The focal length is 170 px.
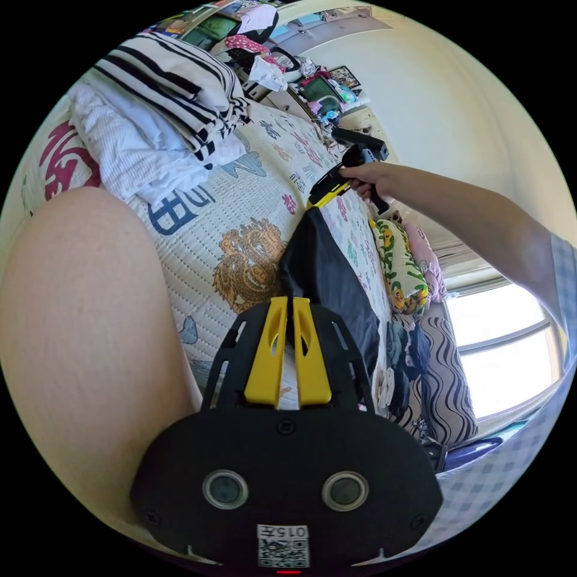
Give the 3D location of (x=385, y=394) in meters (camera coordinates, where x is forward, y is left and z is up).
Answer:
(0.565, -0.399, -0.418)

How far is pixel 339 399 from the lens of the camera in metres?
0.058

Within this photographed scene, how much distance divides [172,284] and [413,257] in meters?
1.699

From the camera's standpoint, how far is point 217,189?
0.186m

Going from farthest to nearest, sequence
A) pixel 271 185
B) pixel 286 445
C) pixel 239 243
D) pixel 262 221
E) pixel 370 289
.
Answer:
pixel 370 289 > pixel 271 185 > pixel 262 221 > pixel 239 243 > pixel 286 445

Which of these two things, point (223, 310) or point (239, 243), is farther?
point (239, 243)

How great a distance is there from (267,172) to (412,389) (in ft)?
4.406

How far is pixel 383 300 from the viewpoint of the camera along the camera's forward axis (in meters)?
1.031

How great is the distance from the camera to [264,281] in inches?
8.98

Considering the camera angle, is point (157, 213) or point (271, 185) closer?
point (157, 213)

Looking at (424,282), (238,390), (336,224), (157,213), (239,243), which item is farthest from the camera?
(424,282)

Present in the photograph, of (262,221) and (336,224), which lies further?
(336,224)

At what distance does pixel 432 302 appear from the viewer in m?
1.320

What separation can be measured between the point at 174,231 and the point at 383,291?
1270mm

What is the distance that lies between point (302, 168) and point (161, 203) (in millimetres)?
447

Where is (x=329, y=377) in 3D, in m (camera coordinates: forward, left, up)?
(0.068, -0.017, -0.037)

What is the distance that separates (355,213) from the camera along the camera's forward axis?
2.963ft

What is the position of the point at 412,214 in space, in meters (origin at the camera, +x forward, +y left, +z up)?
(1.735, -1.621, 1.054)

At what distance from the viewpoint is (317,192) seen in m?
0.339

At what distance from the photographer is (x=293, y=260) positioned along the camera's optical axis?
27.9 cm

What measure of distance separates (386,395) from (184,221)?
826mm

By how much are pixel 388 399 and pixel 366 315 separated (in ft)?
1.331

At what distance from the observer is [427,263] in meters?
1.127
